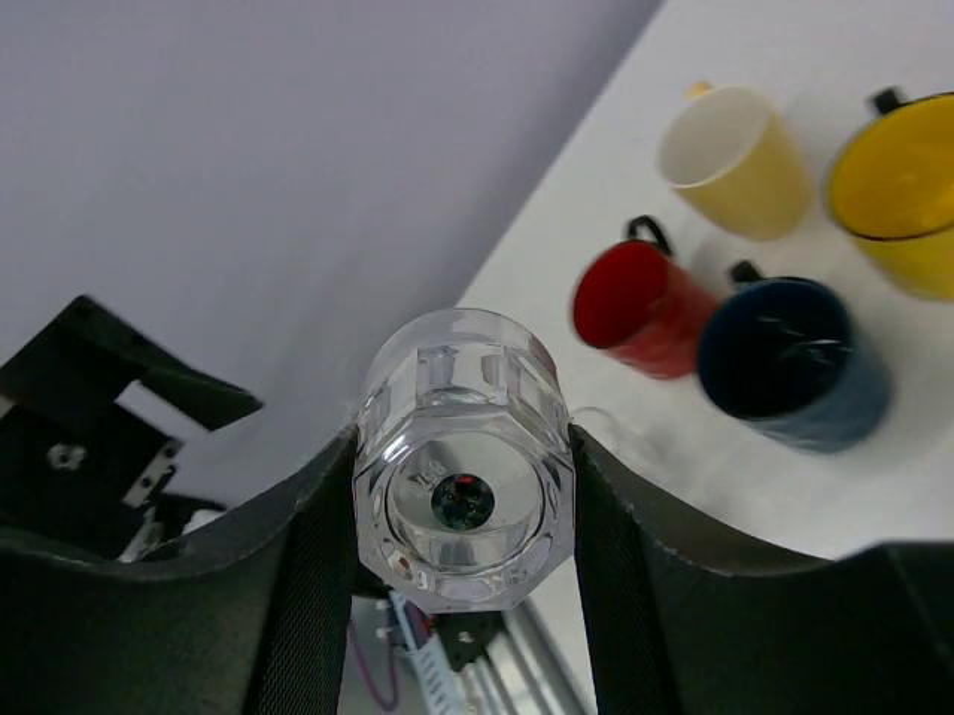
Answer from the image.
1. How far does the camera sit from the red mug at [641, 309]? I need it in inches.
19.4
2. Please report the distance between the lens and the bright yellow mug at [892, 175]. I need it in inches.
13.5
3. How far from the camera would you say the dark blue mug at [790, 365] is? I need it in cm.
38.6
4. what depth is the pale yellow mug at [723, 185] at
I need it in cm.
38.3
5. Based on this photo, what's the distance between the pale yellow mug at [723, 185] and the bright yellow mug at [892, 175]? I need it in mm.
93
